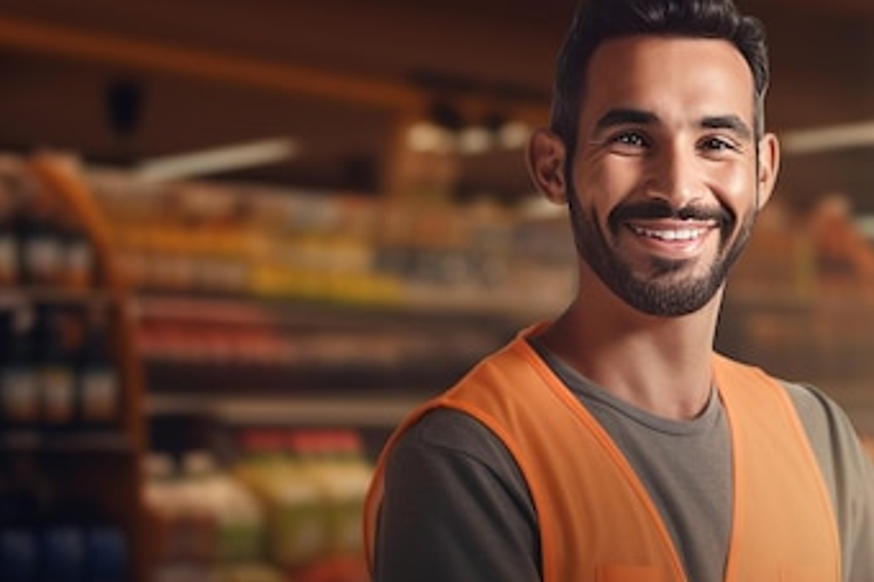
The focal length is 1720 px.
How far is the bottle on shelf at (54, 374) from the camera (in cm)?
455.9
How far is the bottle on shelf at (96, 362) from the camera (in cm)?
461.7
